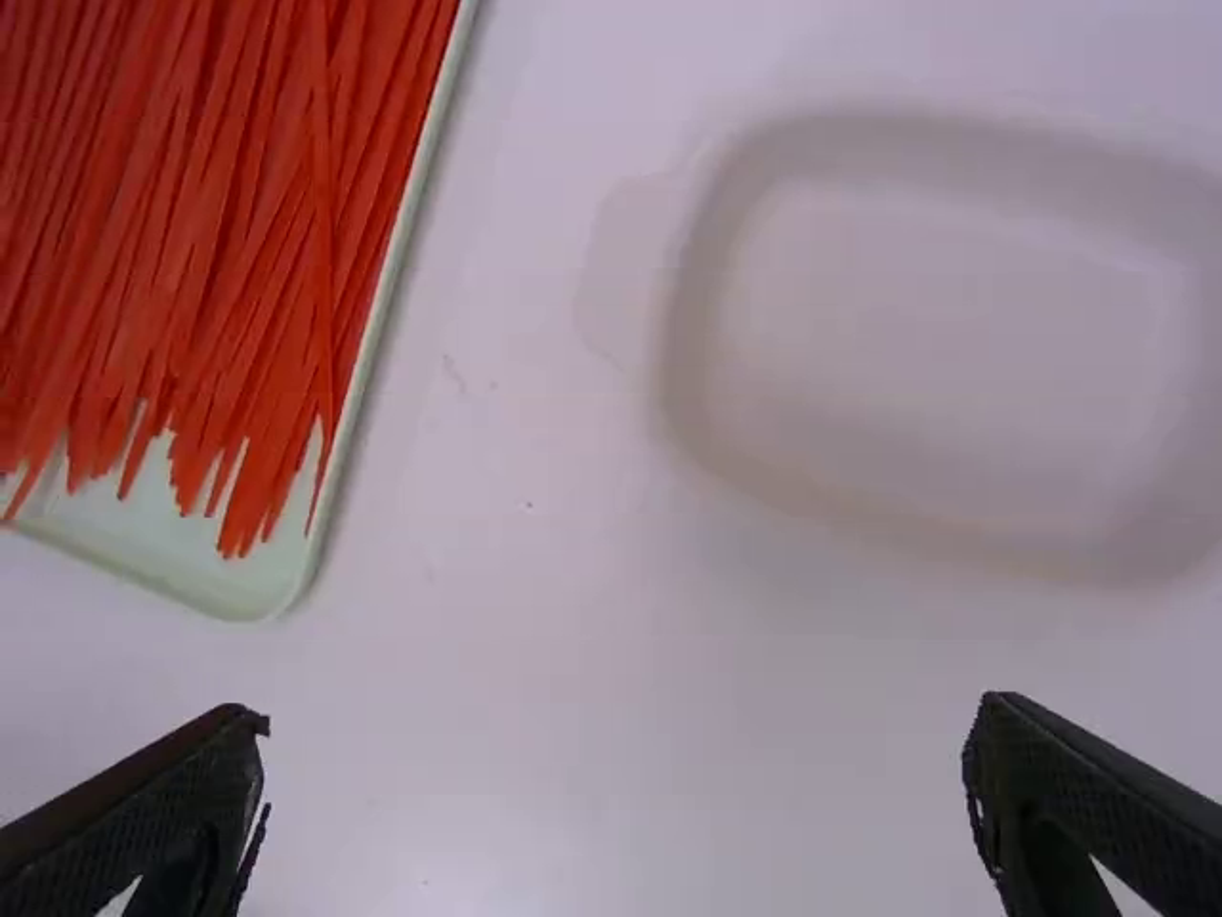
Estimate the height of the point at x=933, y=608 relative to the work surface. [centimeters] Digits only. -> 0.0
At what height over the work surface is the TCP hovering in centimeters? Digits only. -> 18.6
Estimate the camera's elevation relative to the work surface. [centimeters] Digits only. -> 27.7
